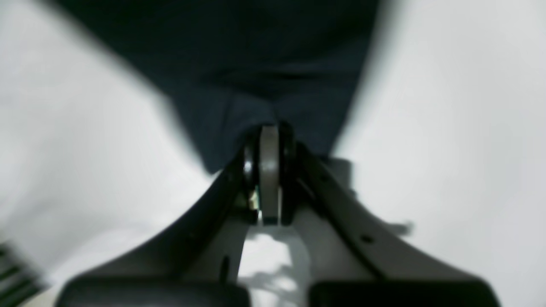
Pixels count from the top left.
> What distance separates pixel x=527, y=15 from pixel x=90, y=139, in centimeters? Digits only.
43.2
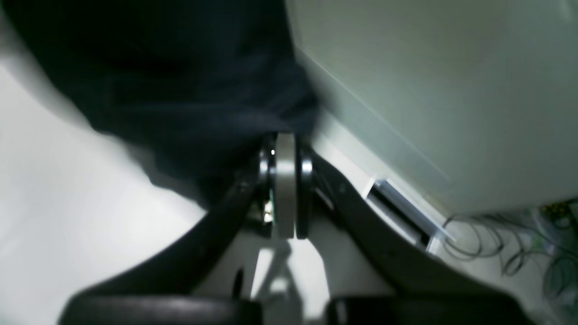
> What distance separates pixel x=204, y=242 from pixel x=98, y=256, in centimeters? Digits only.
44.3
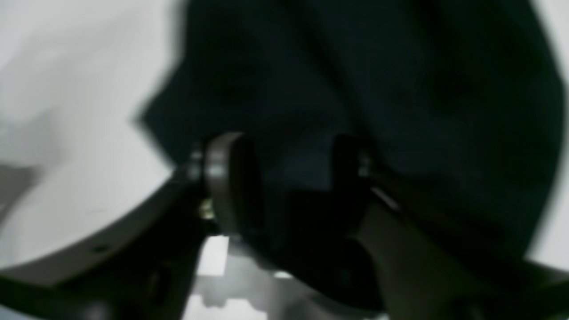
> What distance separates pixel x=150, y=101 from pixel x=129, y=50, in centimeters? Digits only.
5.5
